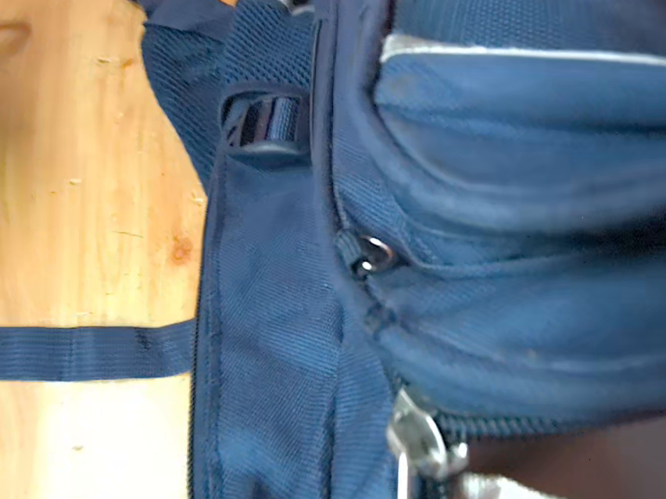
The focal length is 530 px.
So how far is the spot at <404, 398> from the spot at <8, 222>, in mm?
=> 297mm
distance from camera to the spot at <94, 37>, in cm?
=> 36.8cm
